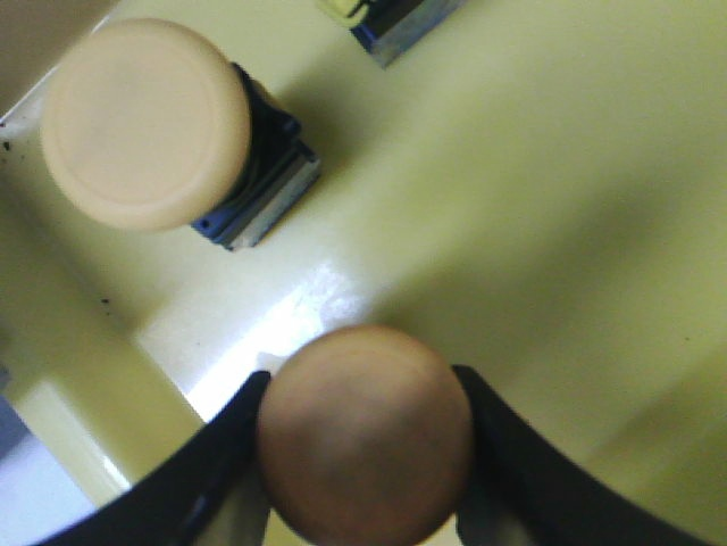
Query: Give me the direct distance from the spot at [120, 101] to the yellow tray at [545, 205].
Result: Approx. 121 mm
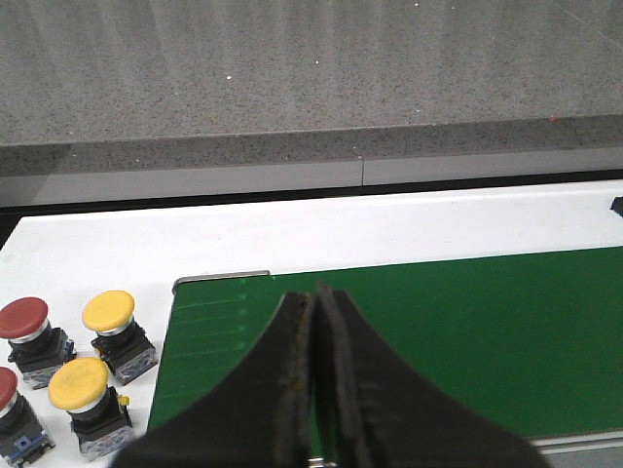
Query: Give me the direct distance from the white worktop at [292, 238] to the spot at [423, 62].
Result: Approx. 316 mm
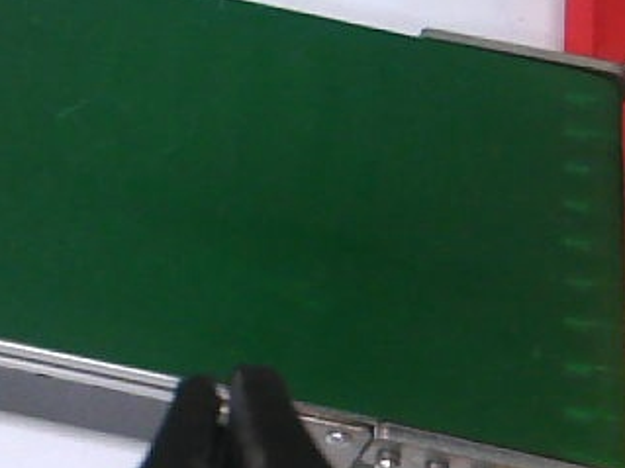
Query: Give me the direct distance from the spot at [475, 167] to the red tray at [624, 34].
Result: Approx. 175 mm
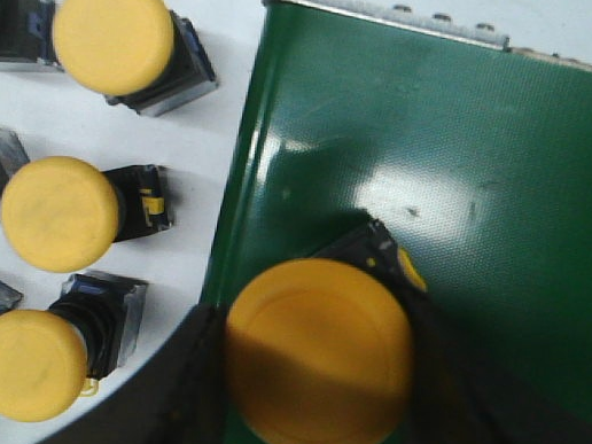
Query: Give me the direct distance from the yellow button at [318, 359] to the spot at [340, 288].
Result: Approx. 14 mm
